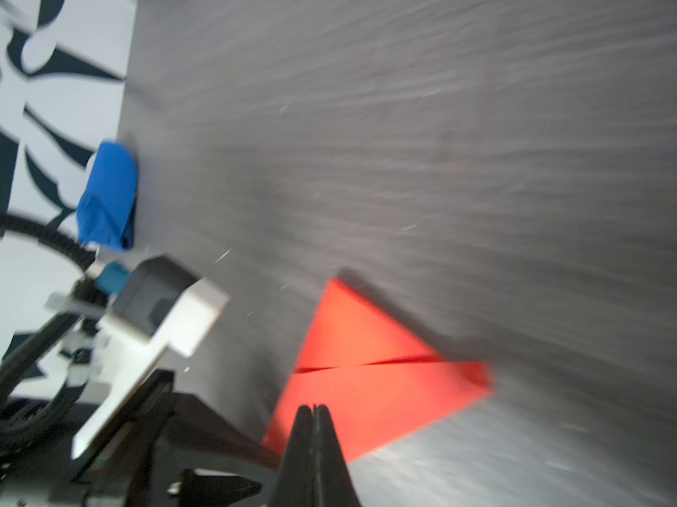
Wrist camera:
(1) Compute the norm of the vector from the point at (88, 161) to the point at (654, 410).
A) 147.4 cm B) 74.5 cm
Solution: B) 74.5 cm
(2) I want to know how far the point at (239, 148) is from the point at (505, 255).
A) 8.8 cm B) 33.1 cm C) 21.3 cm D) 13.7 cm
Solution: C) 21.3 cm
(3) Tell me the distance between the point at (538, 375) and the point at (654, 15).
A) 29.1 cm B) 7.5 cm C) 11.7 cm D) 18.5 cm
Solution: C) 11.7 cm
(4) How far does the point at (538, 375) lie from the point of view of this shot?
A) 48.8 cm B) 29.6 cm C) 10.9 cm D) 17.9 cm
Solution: C) 10.9 cm
